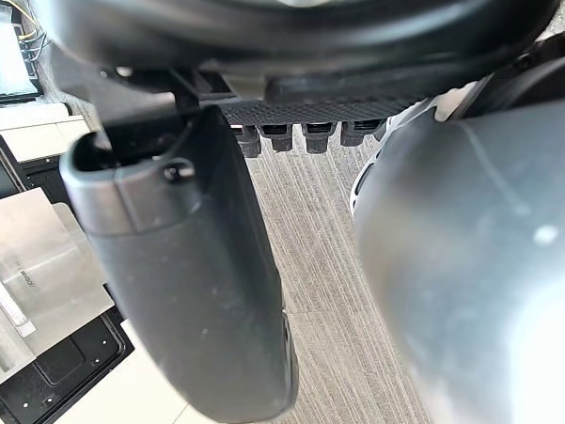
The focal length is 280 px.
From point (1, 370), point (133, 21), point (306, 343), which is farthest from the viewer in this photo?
point (306, 343)

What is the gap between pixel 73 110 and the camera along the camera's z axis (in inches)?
40.52

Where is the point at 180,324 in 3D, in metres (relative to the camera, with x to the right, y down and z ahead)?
(-0.020, 0.022, 0.057)

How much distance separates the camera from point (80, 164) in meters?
0.047

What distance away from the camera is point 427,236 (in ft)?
0.242

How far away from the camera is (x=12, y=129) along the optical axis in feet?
2.784

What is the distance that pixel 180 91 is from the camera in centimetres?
5.1

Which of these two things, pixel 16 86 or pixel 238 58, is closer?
pixel 238 58

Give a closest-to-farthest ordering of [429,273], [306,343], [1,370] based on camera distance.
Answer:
[429,273] → [1,370] → [306,343]

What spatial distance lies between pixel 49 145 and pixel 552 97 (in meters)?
1.176

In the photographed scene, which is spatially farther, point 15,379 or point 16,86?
point 16,86

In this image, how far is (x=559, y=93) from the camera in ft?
0.214

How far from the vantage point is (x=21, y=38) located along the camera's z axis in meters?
0.939

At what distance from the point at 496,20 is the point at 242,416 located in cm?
10.1

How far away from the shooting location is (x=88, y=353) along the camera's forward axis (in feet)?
1.914

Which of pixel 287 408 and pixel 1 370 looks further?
pixel 1 370

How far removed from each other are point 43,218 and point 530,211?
28.75 inches

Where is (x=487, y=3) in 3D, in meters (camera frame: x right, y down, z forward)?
(0.031, -0.032, 0.041)

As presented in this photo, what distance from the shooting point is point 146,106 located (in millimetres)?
49

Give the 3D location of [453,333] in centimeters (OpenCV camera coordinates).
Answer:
(4.0, 2.9, 6.5)

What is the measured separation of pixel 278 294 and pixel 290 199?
0.667m

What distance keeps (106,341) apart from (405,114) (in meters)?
0.733

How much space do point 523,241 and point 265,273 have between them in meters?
0.056
